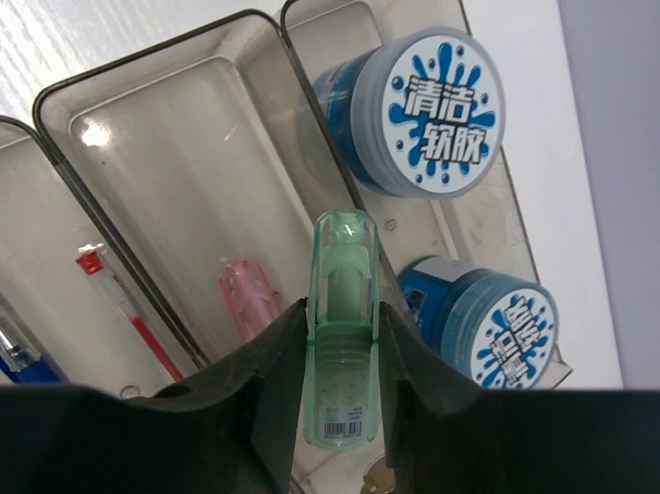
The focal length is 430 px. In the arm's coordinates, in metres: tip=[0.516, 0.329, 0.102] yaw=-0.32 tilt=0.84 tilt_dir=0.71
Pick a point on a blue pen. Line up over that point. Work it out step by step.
Blue pen: at (23, 363)
Spot straight below the gripper: (341, 312)
Error right in the image ≈ -0.104 m
Error up in the image ≈ -0.024 m
Image right, in the arm's axes = (cos(yaw), sin(yaw)) = (cos(-0.32), sin(-0.32)) = (0.949, -0.315)
Image up, in the arm's axes = (-sin(yaw), cos(yaw)) = (0.315, 0.949)
Move = error right · image right + error up · image up = -0.104 · (0.949, -0.315) + (-0.024) · (0.315, 0.949) = (-0.106, 0.010) m
Target = tip + move = (0.516, 0.329) + (-0.106, 0.010) = (0.410, 0.339) m
Distance to move = √((-0.106)² + 0.010²) = 0.106 m
Already lined up (within 0.02 m)? 0.106 ≥ 0.02, so no
